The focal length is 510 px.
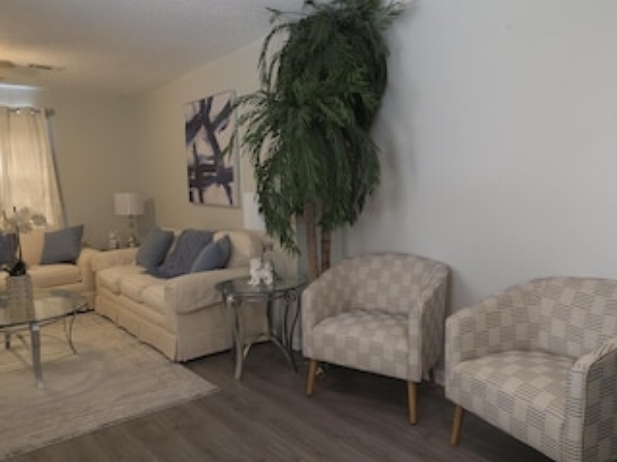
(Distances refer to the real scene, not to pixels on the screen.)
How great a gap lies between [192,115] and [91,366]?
2512mm

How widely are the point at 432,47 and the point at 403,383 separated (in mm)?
2010

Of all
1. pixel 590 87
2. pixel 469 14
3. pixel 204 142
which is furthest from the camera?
pixel 204 142

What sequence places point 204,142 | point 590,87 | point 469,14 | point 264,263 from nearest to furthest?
point 590,87
point 469,14
point 264,263
point 204,142

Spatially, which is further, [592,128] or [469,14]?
[469,14]

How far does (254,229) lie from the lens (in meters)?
3.95

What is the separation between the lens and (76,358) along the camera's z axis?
372 centimetres

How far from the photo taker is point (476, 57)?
9.09ft

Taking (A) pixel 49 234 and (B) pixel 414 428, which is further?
(A) pixel 49 234

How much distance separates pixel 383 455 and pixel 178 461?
0.96 meters

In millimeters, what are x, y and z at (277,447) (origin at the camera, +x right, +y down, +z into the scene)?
(-152, 1056, 2474)

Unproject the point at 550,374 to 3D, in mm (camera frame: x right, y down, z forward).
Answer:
(977, 580, 2087)

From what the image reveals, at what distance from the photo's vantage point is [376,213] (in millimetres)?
3413

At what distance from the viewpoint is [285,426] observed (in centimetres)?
269

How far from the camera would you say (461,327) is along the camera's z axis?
2339 millimetres

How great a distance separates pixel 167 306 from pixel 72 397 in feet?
2.80

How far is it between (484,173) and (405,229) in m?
0.64

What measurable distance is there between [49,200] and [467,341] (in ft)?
15.9

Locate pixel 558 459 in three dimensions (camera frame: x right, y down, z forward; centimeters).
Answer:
(91, 83, 187)

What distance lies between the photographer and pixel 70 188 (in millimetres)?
5781

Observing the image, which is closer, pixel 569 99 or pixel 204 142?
pixel 569 99

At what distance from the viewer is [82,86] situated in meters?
5.45

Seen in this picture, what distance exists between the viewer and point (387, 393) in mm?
3072
